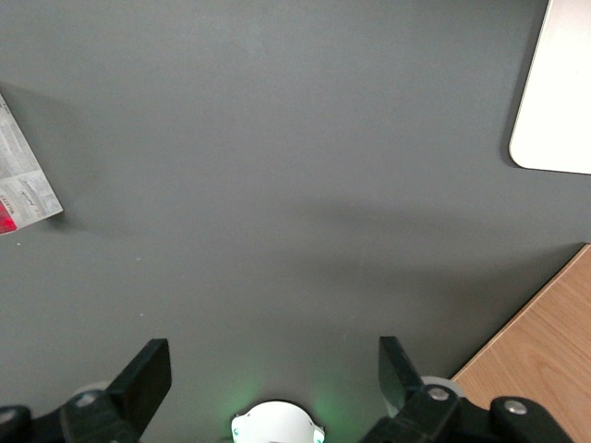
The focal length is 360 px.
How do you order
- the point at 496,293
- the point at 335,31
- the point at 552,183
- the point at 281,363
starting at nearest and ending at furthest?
the point at 335,31, the point at 552,183, the point at 496,293, the point at 281,363

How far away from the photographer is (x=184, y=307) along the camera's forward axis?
0.649 metres

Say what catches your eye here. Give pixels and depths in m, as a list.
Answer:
- red cookie box (20, 181): 0.532 m

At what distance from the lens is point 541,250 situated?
0.582 meters

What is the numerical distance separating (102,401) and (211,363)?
0.632 metres

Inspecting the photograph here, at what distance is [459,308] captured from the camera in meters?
0.625

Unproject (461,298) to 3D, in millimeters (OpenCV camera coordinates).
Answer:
(282, 125, 618)

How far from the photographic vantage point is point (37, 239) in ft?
2.021

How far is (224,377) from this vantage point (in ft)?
2.285

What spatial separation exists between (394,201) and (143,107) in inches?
16.16

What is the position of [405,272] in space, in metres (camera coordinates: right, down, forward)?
(0.182, 0.079, 0.606)

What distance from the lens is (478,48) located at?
489mm

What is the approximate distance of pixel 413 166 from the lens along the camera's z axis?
21.50 inches

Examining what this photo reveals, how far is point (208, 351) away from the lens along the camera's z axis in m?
0.678

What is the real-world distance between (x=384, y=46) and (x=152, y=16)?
1.065 ft

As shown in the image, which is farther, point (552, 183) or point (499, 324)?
point (499, 324)

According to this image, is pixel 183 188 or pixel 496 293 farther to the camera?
pixel 496 293

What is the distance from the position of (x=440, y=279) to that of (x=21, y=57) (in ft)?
2.396
